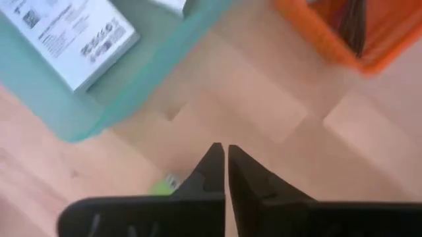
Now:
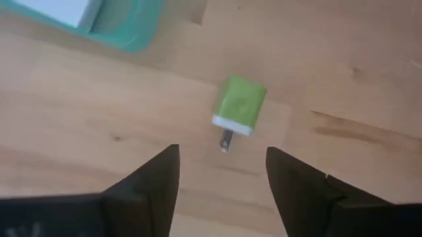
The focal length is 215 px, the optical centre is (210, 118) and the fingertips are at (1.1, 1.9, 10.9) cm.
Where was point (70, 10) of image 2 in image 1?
[77, 76]
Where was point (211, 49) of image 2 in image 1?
[171, 143]
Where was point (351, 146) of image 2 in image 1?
out of view
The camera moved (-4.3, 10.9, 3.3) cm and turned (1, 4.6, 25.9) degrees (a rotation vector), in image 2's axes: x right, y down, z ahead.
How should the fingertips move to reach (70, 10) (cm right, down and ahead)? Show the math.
Match in image 1: (77, 76)
Lens distortion: small
With the camera's turn undone = (77, 76) rotated by (-1, -4.6, -25.9) degrees = (48, 147)
Disparity in y = 147 − 10 = 137 px
Pixels from centre = 147 − 118 = 29 px
Depth = (focal length × move down − pixels from centre × move ahead) / disparity = (215 × 10.9 − 29 × 3.3) / 137 = (2343.5 − 95.7) / 137 = 2247.8 / 137 = 16.4 cm
Right of the camera ≈ -10.8 cm
Down from the camera ≈ -8.4 cm
Offset = (right, down, depth) − fingertips = (-10.8, -8.4, 16.4) − (1.1, 1.9, 10.9) = (-11.9, -10.3, 5.5) cm
Between the fingers? no
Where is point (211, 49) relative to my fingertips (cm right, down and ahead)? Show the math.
Match in image 1: (171, 143)
Lens distortion: small
With the camera's turn undone = (171, 143) rotated by (-1, -4.6, -25.9) degrees = (169, 166)
Disparity in y = 166 − 49 = 117 px
Pixels from centre = 166 − 118 = 48 px
Depth = (focal length × move down − pixels from centre × move ahead) / disparity = (215 × 10.9 − 48 × 3.3) / 117 = (2343.5 − 158.4) / 117 = 2185.1 / 117 = 18.7 cm
Right of the camera = (x − centre x) × depth / focal length = (211 − 210) × 18.7 / 215 = 0.1 cm
Down from the camera = (y − centre y) × depth / focal length = (49 − 118) × 18.7 / 215 = -6.0 cm
Offset = (right, down, depth) − fingertips = (0.1, -6.0, 18.7) − (1.1, 1.9, 10.9) = (-1.0, -7.9, 7.8) cm
Between the fingers? no
